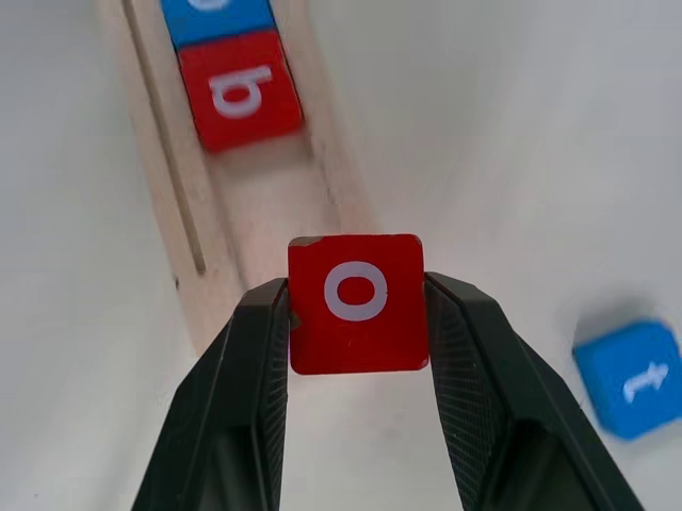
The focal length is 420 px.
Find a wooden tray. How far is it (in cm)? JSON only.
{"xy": [230, 210], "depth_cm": 15.2}
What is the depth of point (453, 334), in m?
0.08
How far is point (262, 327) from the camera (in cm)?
7.3
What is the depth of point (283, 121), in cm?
14.1
